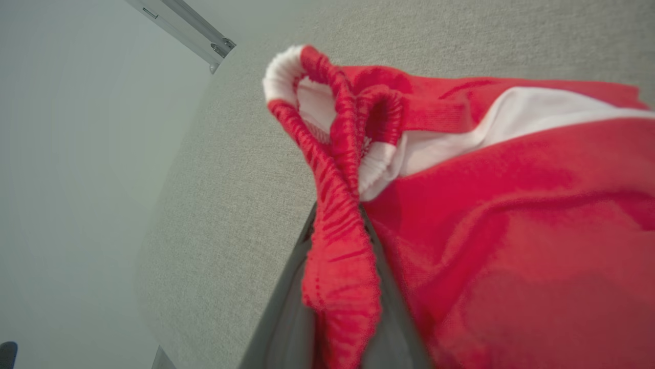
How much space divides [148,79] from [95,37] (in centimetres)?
14.3

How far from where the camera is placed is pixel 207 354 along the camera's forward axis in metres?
0.221

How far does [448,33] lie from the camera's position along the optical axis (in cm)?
18.3

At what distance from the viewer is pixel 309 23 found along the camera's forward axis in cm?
31.4

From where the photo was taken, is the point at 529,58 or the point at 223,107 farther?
the point at 223,107

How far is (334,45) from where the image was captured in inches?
10.21

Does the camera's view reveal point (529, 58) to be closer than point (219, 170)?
Yes

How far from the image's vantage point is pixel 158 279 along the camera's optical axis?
307 mm

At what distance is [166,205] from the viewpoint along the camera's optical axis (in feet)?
1.186

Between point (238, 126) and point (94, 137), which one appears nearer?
point (238, 126)

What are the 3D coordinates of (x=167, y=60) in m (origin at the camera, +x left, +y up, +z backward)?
(0.475, 0.364, -0.733)

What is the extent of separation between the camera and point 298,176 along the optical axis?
0.214 meters

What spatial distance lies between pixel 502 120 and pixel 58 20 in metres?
0.881

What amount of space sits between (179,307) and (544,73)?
0.361 m

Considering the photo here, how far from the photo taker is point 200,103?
439 millimetres

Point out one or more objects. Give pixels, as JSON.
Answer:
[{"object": "garment", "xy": [511, 214]}]

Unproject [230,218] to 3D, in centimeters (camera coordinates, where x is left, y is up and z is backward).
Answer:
(9.7, -3.5, -25.2)

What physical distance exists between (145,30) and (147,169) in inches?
15.24
